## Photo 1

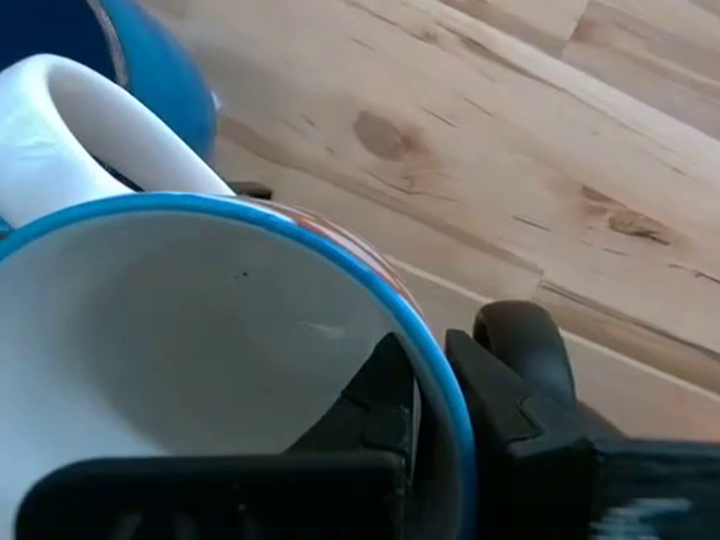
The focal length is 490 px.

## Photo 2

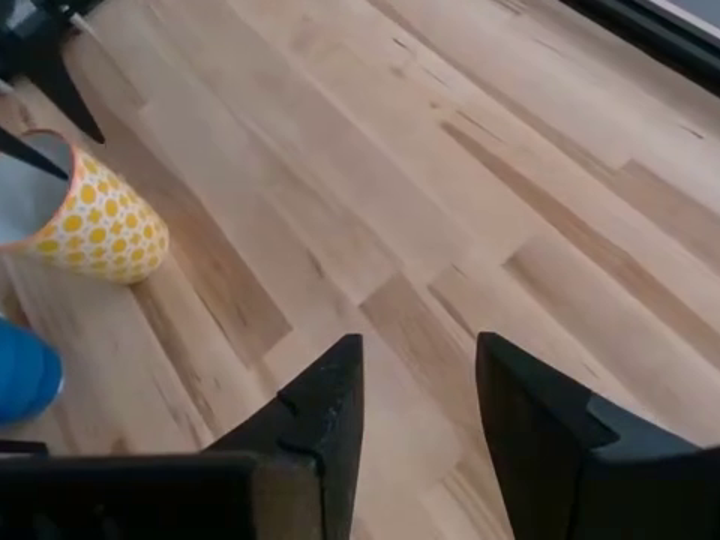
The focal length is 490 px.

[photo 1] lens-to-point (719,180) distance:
8.7 inches.
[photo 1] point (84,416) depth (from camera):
4.5 inches.
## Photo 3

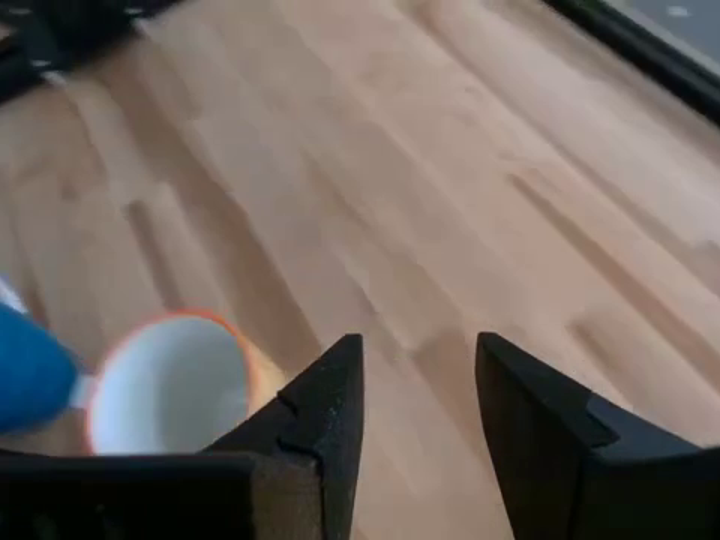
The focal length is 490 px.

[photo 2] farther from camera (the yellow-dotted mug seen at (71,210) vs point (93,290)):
Point (93,290).
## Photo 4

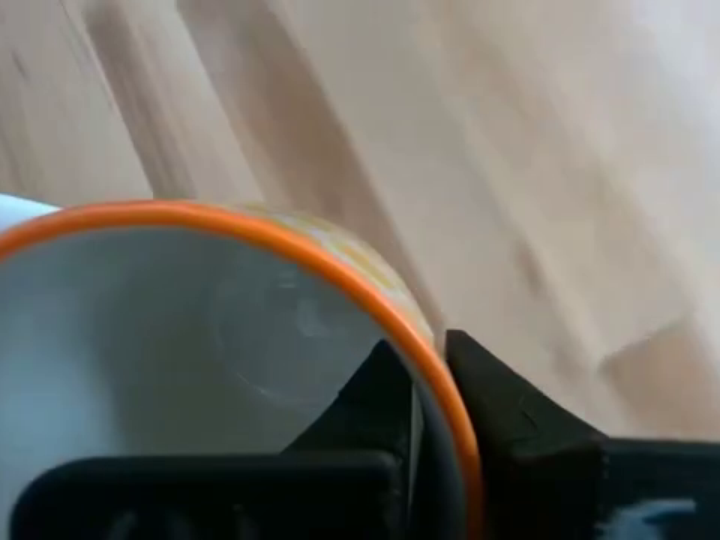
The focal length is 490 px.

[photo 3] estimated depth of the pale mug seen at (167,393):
10.5 inches.
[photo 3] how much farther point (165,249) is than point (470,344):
3.4 inches.
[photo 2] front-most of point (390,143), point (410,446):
Point (410,446).
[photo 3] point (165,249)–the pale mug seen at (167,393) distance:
6.5 inches.
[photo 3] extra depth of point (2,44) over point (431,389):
9.1 inches.
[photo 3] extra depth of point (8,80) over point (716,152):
7.4 inches.
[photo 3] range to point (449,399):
11.9 inches.
